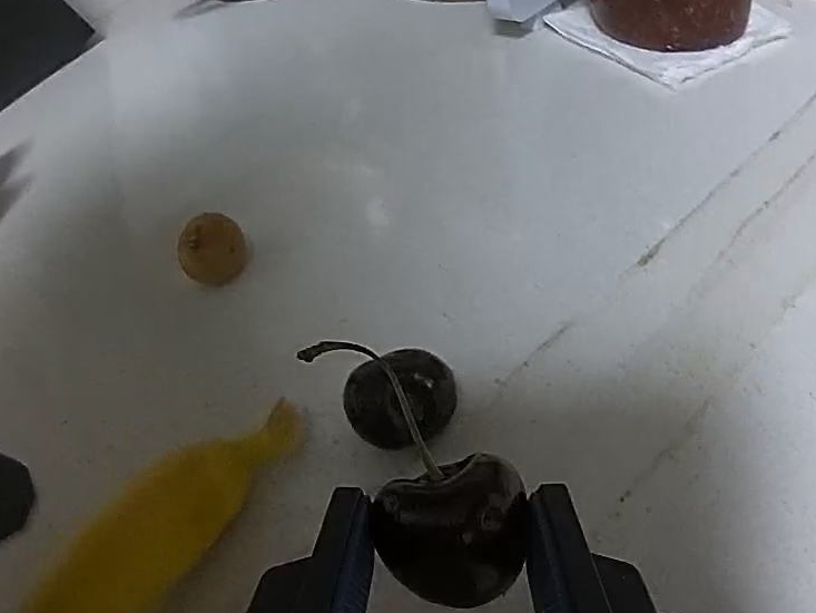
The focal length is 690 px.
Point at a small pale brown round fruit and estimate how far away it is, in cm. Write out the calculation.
Location: (212, 245)
Edges: (212, 213), (212, 285)
Apparent span = 285 - 213 = 72 px
Physical span ≈ 2.7 cm
Distance from the camera = focal length * physical span / apparent span = 690 * 2.7 / 72 = 25.9 cm
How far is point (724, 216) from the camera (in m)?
0.229
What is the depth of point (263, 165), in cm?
29.9
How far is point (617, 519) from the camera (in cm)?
16.4
